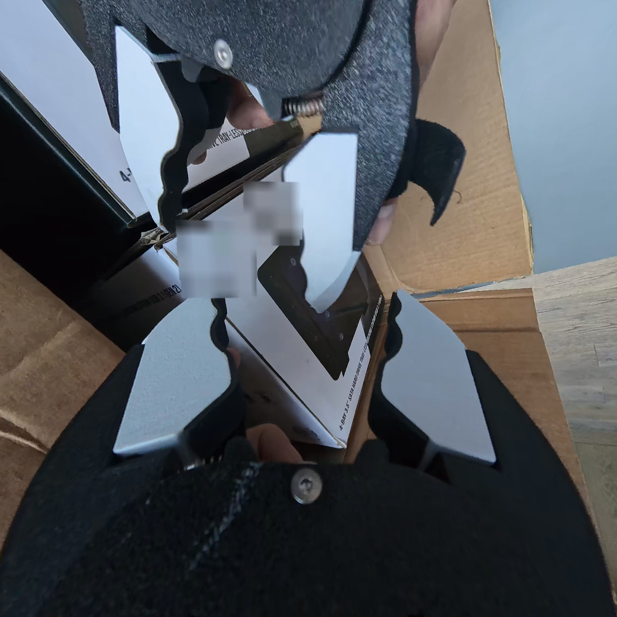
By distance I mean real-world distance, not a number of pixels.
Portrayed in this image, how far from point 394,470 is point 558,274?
1.486m

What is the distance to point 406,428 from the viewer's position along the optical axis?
0.209 ft

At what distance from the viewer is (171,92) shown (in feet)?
0.301

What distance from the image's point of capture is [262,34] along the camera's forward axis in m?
0.067

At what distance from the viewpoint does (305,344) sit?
0.250 m

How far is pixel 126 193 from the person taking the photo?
14.9 centimetres

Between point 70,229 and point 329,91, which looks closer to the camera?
point 329,91

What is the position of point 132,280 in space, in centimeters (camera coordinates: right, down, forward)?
(-13.2, -2.1, 19.5)

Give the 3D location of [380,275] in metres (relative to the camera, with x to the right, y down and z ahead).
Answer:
(0.108, -0.050, 0.388)

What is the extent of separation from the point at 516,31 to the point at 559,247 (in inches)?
7.95

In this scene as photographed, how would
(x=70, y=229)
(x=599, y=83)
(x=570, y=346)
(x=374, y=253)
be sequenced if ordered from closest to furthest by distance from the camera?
(x=70, y=229) < (x=599, y=83) < (x=374, y=253) < (x=570, y=346)

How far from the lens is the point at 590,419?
1.534 meters

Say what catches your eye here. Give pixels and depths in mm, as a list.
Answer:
- open brown cardboard carton (467, 200): 277 mm
- white product box (293, 377): 229 mm
- pale wood-grain floor (581, 334): 1227 mm

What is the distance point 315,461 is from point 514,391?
0.201m

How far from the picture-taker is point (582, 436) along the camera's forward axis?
5.197ft

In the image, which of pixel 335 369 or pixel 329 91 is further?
pixel 335 369

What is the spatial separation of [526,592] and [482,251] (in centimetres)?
34.0

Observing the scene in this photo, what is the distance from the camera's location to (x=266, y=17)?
64 millimetres
